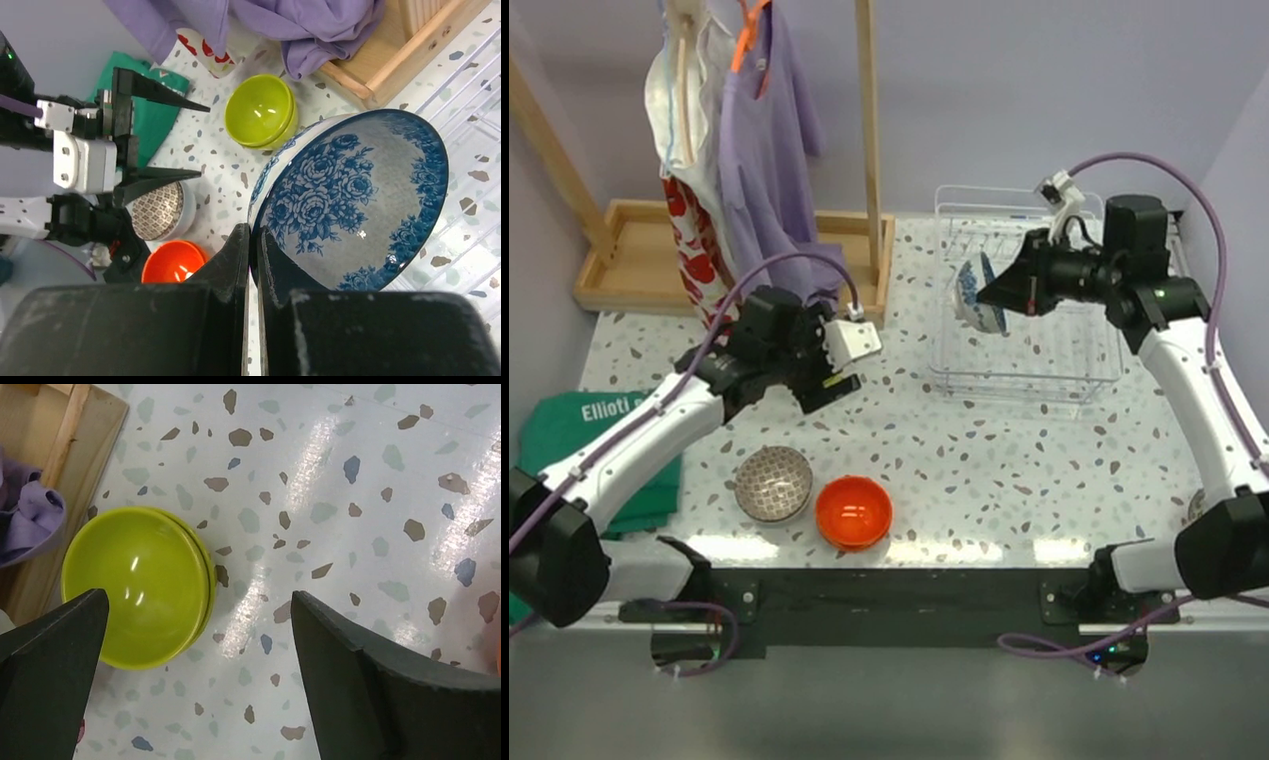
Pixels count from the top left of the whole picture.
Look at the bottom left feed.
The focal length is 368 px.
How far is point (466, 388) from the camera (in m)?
0.241
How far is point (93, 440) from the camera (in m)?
0.301
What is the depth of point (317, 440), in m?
0.273
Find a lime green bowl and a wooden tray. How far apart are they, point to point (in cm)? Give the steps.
Lime green bowl: pixel (138, 592), depth: about 29.0 cm
Wooden tray: pixel (53, 450), depth: about 28.4 cm
Difference across the image: about 12.8 cm
Depth difference = 29.0 - 28.4 = 0.6 cm
Straight-line distance = sqrt(difference across the image^2 + depth difference^2) = sqrt(12.8^2 + 0.6^2) = 12.8 cm
